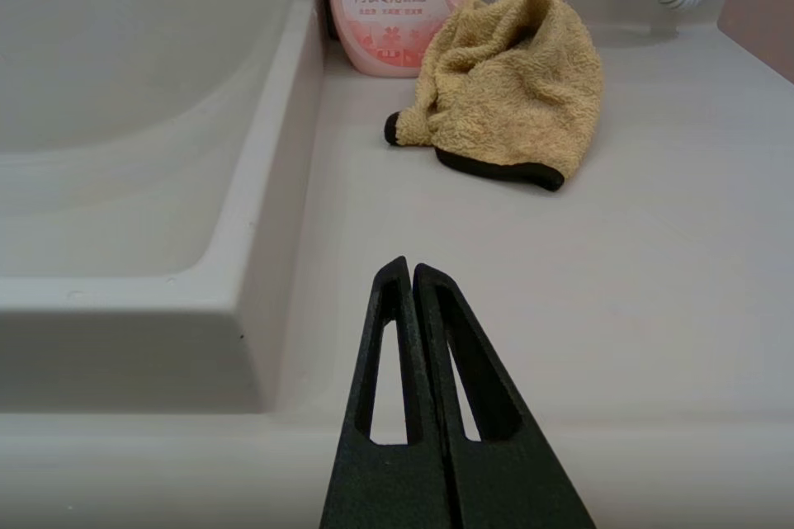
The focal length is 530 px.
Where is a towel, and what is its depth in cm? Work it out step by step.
Position in the image: (509, 83)
Opposite edges: (426, 52), (597, 119)
Size in pixels = √((597 - 426)² + (119 - 52)²) = 184 px
Real size ≈ 12.1 cm
Depth = focal length · real size / size in pixels = 530 · 12.1 / 184 = 34.9 cm
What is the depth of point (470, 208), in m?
0.295
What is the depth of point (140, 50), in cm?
40.0
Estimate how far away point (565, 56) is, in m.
0.319
